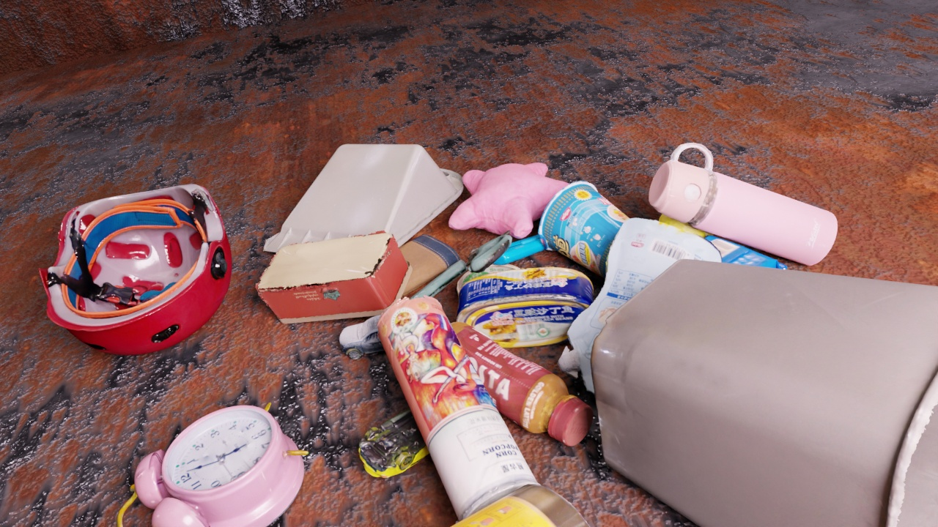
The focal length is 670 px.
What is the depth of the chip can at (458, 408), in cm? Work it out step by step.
Edge pixels: (402, 298), (495, 501)
Physical size across the view ≈ 19.4 cm
Apparent size = √((495 − 402)² + (501 − 298)²) = 223 px
Depth = focal length × physical size / apparent size = 670 × 19.4 / 223 = 58.3 cm
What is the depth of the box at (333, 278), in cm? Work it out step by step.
Edge pixels: (256, 289), (410, 269)
Physical size across the view ≈ 18.5 cm
Apparent size = √((410 − 256)² + (289 − 269)²) = 155 px
Depth = focal length × physical size / apparent size = 670 × 18.5 / 155 = 80.0 cm
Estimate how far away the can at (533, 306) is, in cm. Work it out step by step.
Edge pixels: (458, 294), (593, 299)
Physical size across the view ≈ 14.4 cm
Apparent size = √((593 − 458)² + (299 − 294)²) = 135 px
Depth = focal length × physical size / apparent size = 670 × 14.4 / 135 = 71.5 cm
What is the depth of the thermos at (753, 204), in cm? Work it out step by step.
Edge pixels: (660, 166), (830, 250)
Physical size across the view ≈ 21.2 cm
Apparent size = √((830 − 660)² + (250 − 166)²) = 190 px
Depth = focal length × physical size / apparent size = 670 × 21.2 / 190 = 74.8 cm
